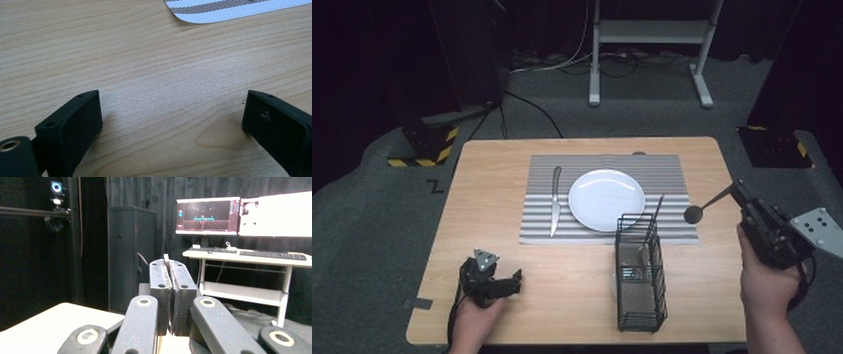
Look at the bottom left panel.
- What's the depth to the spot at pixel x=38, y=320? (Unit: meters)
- 0.631 meters
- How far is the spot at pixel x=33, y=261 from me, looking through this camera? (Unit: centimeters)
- 134.5 centimeters
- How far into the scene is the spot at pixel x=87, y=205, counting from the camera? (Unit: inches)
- 60.0 inches
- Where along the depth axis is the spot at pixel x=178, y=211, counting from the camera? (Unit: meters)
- 1.890 meters
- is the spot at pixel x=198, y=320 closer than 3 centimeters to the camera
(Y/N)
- N
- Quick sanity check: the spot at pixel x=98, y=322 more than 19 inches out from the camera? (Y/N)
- Y
